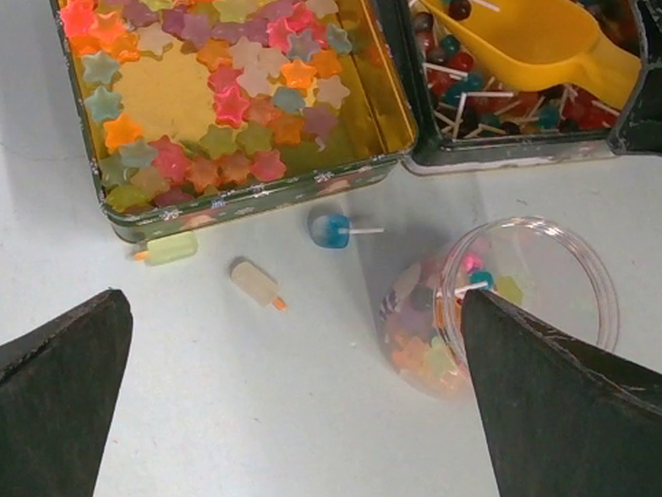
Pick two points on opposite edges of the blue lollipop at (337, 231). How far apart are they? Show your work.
True span ~ 4.5 cm
Edge pixels: (310, 231), (383, 231)
Apparent span = 383 - 310 = 73 px
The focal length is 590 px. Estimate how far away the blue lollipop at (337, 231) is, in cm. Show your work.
Distance = focal length * true span / apparent span = 590 * 4.5 / 73 = 36.4 cm
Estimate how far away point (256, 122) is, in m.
0.351
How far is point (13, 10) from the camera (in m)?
0.351
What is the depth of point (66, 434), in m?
0.109
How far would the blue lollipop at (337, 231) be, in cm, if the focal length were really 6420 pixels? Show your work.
Distance = focal length * true span / apparent span = 6420 * 4.5 / 73 = 395.8 cm
